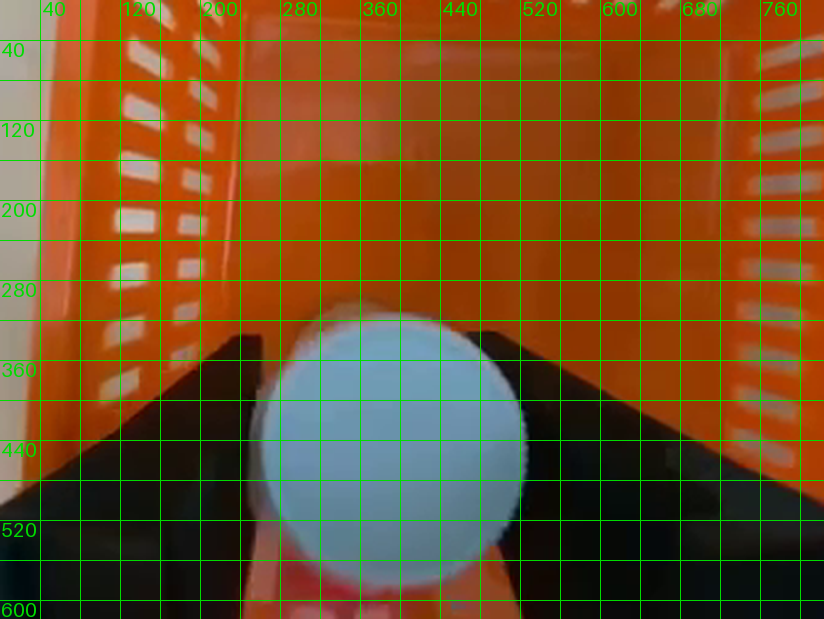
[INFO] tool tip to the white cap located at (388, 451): 33 millimeters
